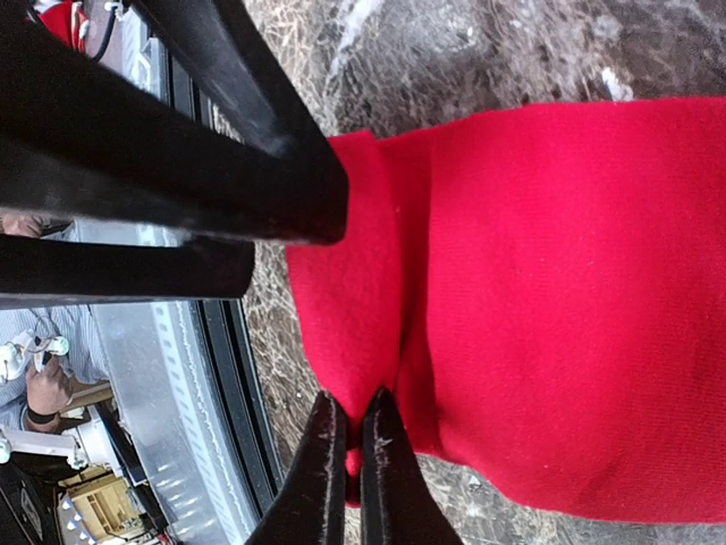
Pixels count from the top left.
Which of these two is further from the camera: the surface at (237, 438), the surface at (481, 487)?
the surface at (237, 438)

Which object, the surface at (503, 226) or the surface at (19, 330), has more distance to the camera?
the surface at (19, 330)

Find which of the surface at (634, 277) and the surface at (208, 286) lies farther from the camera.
the surface at (208, 286)

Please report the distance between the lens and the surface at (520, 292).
6.7 cm

